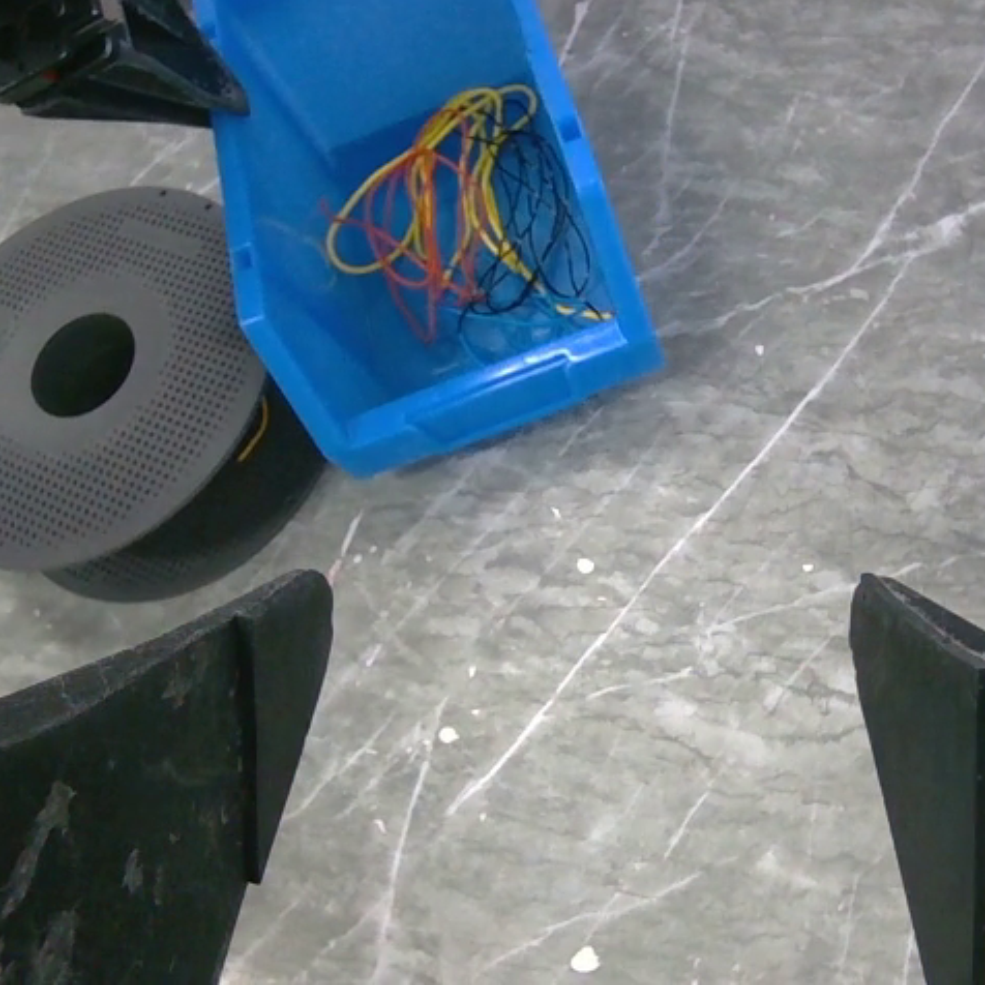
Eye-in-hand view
### If you stood behind the camera looking the way it points, which hand would be on the side of the dark grey two-disc spool: left or right?
A: right
B: left
B

### Going by the picture, should the dark grey two-disc spool be shifted left or right to make it less off-centre?
A: left
B: right
B

